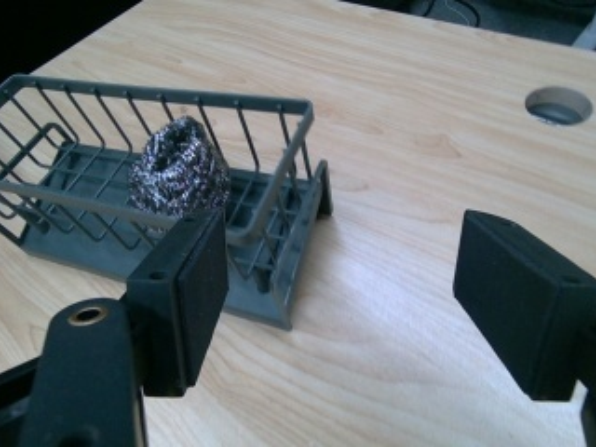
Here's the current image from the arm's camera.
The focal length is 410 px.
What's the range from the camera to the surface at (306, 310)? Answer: around 25.7 cm
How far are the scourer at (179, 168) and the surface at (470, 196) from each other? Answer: around 19.8 cm
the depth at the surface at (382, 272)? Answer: around 26.3 cm
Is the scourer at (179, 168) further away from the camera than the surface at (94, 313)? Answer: yes
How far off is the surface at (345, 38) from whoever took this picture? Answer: around 43.0 cm
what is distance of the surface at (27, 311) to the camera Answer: around 29.5 cm
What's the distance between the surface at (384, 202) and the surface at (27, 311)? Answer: around 27.1 cm
